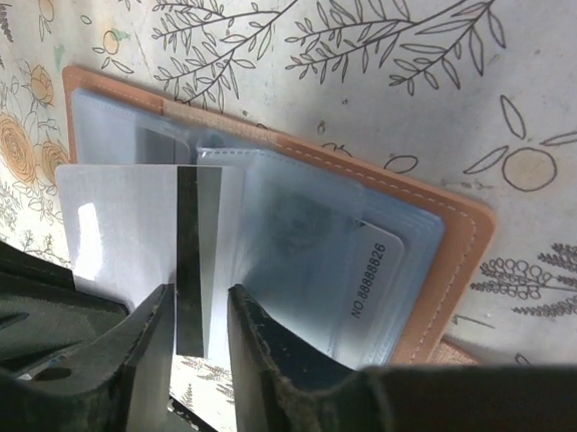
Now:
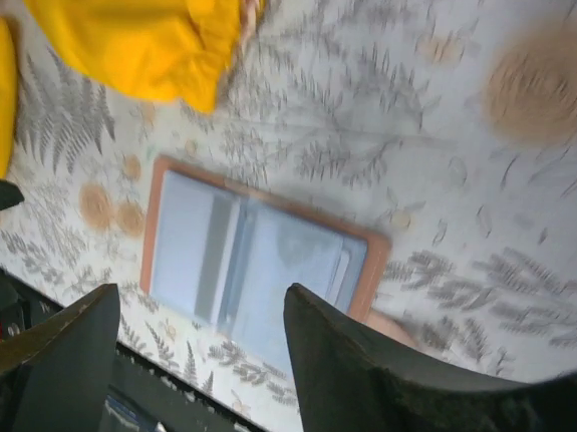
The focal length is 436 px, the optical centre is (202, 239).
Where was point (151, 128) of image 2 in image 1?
[52, 16]
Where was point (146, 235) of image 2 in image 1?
hidden
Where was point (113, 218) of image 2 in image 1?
[39, 165]
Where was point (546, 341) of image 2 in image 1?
out of view
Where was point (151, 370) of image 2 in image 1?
hidden
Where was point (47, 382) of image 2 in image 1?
on the gripper
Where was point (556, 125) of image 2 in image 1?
out of view
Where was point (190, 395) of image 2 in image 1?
[166, 404]
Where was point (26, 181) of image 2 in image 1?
out of view
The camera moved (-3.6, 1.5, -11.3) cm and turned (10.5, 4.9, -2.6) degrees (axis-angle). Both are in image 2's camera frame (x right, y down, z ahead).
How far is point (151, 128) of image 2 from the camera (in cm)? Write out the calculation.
Same point in image 1: (52, 16)
Lens distortion: small
Corrected for the turn = (52, 16) rotated by (-10.5, -4.9, 2.6) degrees = (30, 97)
Disparity in x = 30 - 151 = -121 px
Pixels from centre = 30 - 202 = -172 px
Depth = (focal length * move right - pixels from centre * move ahead) / disparity = (436 * (-3.6) - (-172) * (-11.3)) / (-121) = (-1569.6 - 1943.6) / (-121) = -3513.2 / (-121) = 29.0 cm
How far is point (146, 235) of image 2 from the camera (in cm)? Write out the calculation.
Same point in image 1: hidden, so can't triangulate
Estimated depth ≈ 31.5 cm
